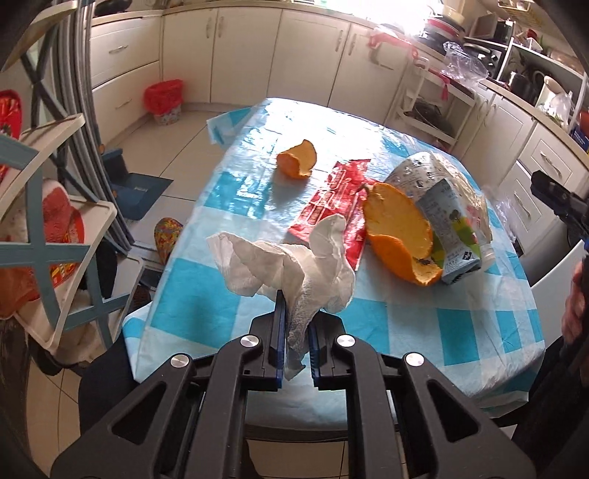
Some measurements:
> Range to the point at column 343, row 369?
6.6 cm
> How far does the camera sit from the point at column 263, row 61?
98.3 cm
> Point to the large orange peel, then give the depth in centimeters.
column 401, row 236, 18.8 cm
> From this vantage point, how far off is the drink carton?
17.4 cm
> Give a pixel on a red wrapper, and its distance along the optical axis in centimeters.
column 331, row 203, 22.0 cm
